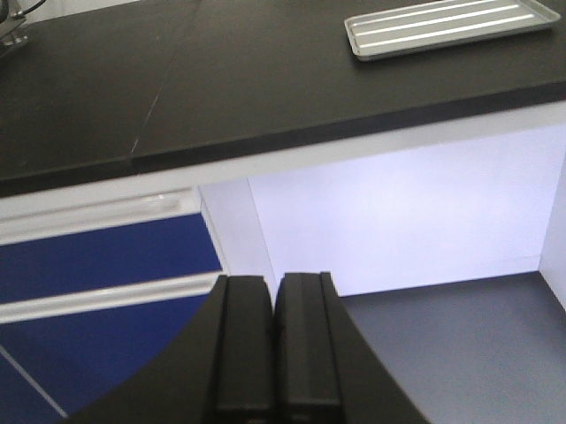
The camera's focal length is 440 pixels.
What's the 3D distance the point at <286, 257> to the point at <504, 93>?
Approx. 71.9 centimetres
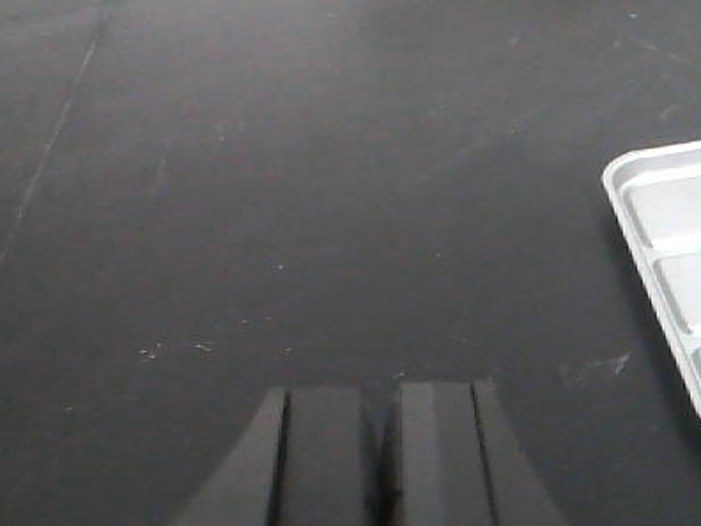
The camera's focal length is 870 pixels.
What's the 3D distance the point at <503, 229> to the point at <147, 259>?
Approx. 15.4 centimetres
